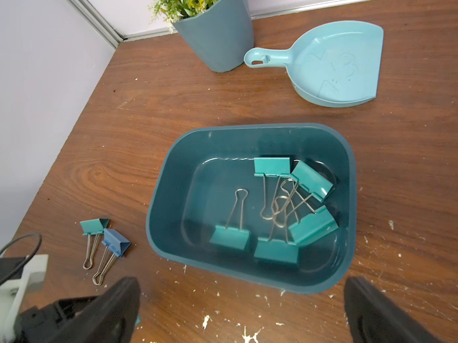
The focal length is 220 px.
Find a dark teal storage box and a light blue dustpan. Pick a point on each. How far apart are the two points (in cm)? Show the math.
Dark teal storage box: pixel (207, 166), depth ≈ 36.7 cm
Light blue dustpan: pixel (331, 62), depth ≈ 34.9 cm
Difference in the image plane ≈ 24.6 cm
Depth difference = 36.7 - 34.9 = 1.8 cm
Straight-line distance = sqrt(difference in the image plane^2 + depth difference^2) = sqrt(24.6^2 + 1.8^2) = 24.7 cm
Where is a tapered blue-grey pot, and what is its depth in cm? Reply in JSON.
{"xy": [216, 32], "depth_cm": 35.6}
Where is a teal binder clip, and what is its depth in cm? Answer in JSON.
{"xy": [313, 182], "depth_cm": 27.6}
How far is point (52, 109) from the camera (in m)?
0.59
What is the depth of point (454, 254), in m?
0.22
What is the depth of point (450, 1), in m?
0.32
